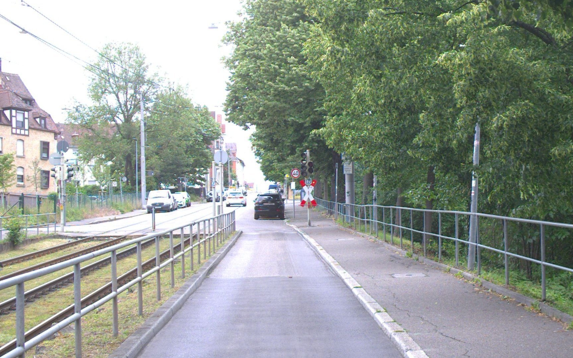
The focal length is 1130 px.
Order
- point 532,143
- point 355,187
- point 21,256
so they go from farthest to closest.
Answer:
1. point 355,187
2. point 21,256
3. point 532,143

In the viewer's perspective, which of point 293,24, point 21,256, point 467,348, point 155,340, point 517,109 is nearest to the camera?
point 467,348

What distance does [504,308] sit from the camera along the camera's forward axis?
43.2 ft

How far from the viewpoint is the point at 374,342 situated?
11.3m

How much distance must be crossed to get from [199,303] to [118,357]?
5.77 m

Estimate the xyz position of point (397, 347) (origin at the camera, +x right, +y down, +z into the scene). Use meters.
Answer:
(1.06, 1.60, 10.81)

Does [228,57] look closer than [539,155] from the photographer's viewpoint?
No

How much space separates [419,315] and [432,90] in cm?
272

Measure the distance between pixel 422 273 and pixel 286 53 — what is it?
24482mm

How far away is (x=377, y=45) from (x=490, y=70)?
3167 mm

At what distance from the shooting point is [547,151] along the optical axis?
12.3 meters

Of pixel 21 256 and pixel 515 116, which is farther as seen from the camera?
pixel 21 256

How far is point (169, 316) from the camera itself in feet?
42.6

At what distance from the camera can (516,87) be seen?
1199 centimetres

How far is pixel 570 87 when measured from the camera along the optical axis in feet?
41.3

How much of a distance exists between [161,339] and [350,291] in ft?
19.8

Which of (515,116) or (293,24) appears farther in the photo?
(293,24)

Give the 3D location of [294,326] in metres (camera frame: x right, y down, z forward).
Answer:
(0.09, 1.62, 12.58)

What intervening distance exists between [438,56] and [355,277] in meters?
5.52

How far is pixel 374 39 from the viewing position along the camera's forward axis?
15.5 meters

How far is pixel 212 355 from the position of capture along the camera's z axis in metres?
10.3

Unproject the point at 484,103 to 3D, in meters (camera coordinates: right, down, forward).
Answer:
(2.10, -0.79, 12.05)

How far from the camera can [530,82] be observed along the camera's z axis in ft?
39.2
